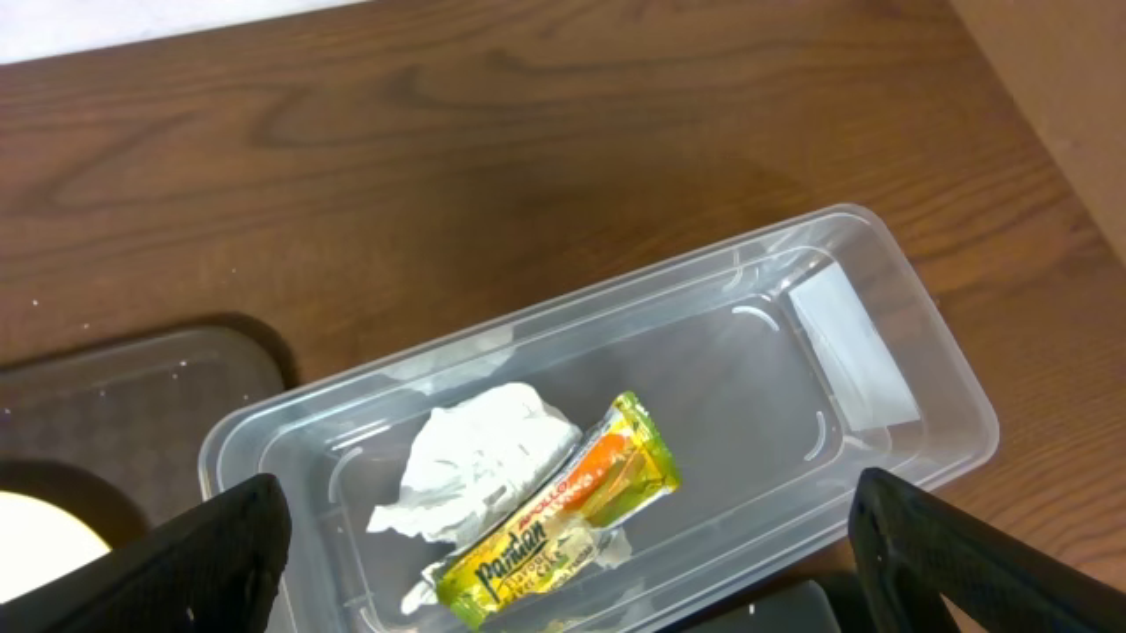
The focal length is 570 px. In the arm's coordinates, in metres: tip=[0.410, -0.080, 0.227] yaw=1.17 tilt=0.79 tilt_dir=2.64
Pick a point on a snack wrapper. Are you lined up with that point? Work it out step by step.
Snack wrapper: at (620, 473)
Where the gripper would land if lowered straight down: (519, 524)
Offset right in the picture: about 0.049 m
Offset up in the picture: about 0.024 m
Picture right, in the arm's axes = (cos(yaw), sin(yaw)) = (cos(1.17), sin(1.17)) = (0.390, 0.921)
Picture up, in the arm's axes = (-sin(yaw), cos(yaw)) = (-0.921, 0.390)
Move = offset right * picture right + offset up * picture up = 0.049 * (0.390, 0.921) + 0.024 * (-0.921, 0.390) = (-0.003, 0.054) m
New position = tip + move = (0.410, -0.080) + (-0.003, 0.054) = (0.407, -0.026) m
Distance to move = sqrt((-0.003)^2 + 0.054^2) = 0.054 m
Lined up (within 0.02 m)? 0.054 >= 0.02, so no
